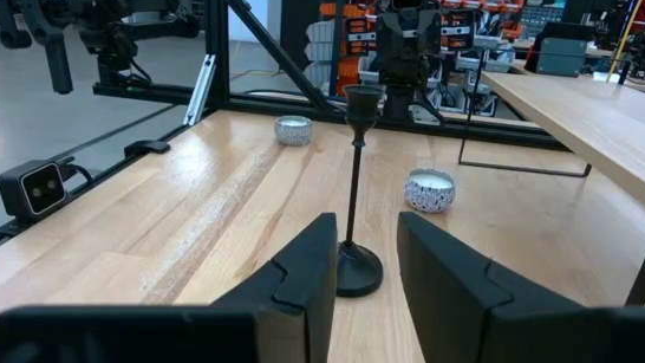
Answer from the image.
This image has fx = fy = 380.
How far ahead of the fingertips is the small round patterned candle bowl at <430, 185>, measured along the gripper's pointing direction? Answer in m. About 0.317 meters.
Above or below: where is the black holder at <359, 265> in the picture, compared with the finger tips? Below.
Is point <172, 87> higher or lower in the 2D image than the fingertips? Higher.
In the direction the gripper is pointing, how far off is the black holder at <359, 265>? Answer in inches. About 7.6 inches.
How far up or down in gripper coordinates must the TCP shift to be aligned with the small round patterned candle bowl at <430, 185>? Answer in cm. Down 12.8 centimeters.
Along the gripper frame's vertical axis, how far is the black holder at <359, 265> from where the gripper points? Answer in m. Down 0.153 meters.
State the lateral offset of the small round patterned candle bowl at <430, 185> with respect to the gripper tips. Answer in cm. Right 10.8 centimeters.
